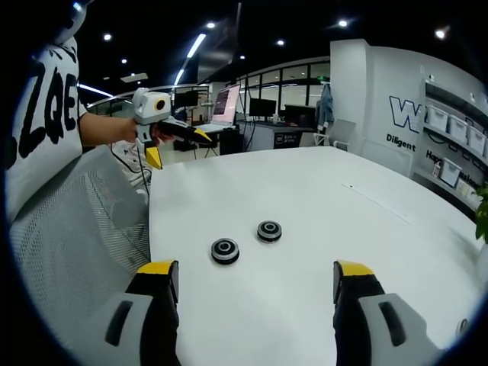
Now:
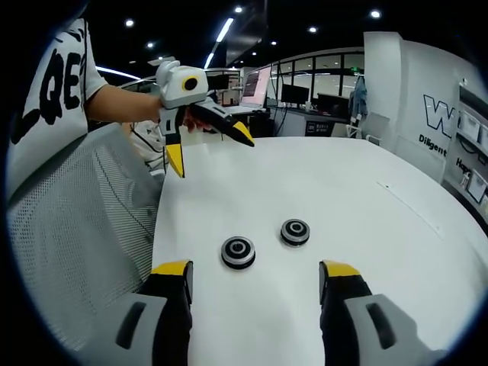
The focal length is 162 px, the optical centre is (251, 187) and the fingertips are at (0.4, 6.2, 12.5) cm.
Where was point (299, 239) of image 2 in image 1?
[273, 235]
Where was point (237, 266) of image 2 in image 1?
[226, 261]
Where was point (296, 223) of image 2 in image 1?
[270, 223]
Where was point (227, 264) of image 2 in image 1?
[217, 261]
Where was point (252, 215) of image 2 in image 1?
[232, 220]
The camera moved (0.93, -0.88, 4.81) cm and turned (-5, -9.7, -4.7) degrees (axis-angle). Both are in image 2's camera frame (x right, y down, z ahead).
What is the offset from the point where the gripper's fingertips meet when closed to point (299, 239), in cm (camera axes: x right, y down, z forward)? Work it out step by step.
Same point in image 1: (273, 235)
Lens distortion: small
Without the rotation = (273, 235) rotated by (5, 9.7, 4.7) degrees = (297, 224)
Parallax in y = 224 - 239 = -15 px
Pixels from centre = 224 - 187 = 37 px
Depth = (focal length * move down - pixels from centre * move ahead) / parallax = (162 * (-0.88) - 37 * 4.81) / (-15) = (-142.56 - 177.97) / (-15) = -320.53 / (-15) = 21.4 cm
Right of the camera: about 6.8 cm
Down from the camera: about 7.2 cm
From the fingertips = (right, down, depth) - fingertips = (6.8, 7.2, 21.4) - (0.4, 6.2, 12.5) = (6.4, 1.0, 8.9) cm
Between the fingers? no
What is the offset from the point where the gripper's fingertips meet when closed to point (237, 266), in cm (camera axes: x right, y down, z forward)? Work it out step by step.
Same point in image 1: (226, 261)
Lens distortion: small
Without the rotation = (226, 261) rotated by (5, 9.7, 4.7) degrees = (249, 243)
Parallax in y = 243 - 266 = -23 px
Pixels from centre = 243 - 187 = 56 px
Depth = (focal length * move down - pixels from centre * move ahead) / parallax = (162 * (-0.88) - 56 * 4.81) / (-23) = (-142.56 - 269.36) / (-23) = -411.92 / (-23) = 17.9 cm
Right of the camera: about -1.6 cm
Down from the camera: about 9.5 cm
From the fingertips = (right, down, depth) - fingertips = (-1.6, 9.5, 17.9) - (0.4, 6.2, 12.5) = (-2.0, 3.3, 5.4) cm
Between the fingers? no
